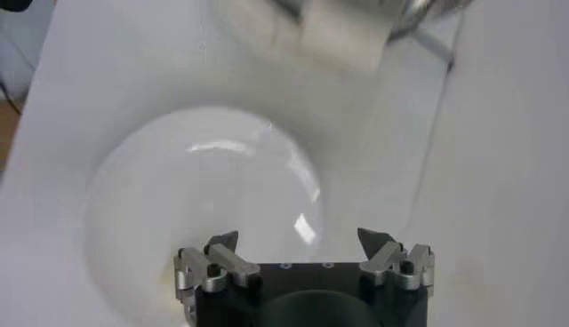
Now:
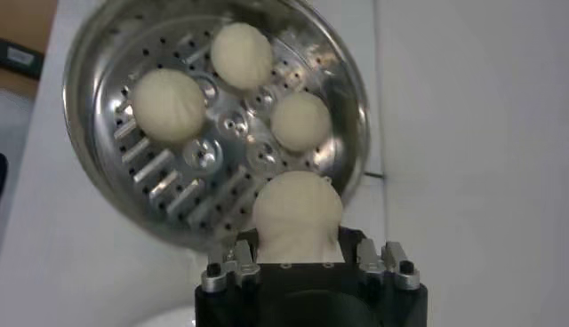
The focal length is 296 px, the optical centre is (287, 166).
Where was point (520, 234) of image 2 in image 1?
out of view
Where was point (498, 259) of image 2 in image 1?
out of view
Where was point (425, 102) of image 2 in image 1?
out of view
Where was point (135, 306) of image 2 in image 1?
[192, 92]
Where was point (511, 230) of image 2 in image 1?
out of view
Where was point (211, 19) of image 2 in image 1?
out of view
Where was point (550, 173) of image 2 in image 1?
out of view
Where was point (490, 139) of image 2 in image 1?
out of view
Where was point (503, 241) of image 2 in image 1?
out of view
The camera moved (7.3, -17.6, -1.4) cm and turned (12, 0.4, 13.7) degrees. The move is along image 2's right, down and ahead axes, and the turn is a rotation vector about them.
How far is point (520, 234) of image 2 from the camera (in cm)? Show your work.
In image 1: out of view, so can't triangulate
Depth by eye ≈ 34.9 cm
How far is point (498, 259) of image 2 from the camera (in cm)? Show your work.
In image 1: out of view, so can't triangulate
Depth by eye ≈ 36.7 cm
